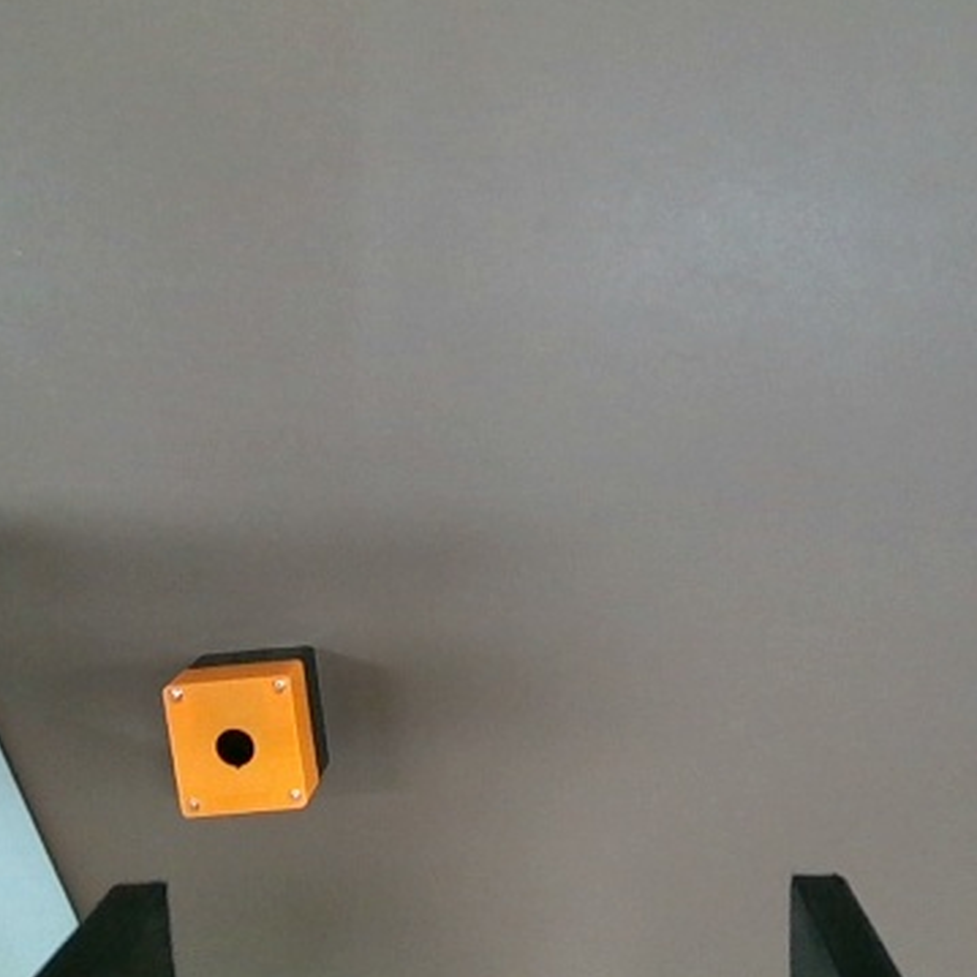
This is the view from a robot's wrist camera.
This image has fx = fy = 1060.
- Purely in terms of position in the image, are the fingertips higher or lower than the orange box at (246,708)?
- Lower.
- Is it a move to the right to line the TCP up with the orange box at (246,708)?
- No.
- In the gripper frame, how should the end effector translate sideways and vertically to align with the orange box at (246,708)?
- Left: 15.3 centimeters / down: 9.7 centimeters.
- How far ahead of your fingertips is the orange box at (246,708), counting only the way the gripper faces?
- 40.8 centimeters.
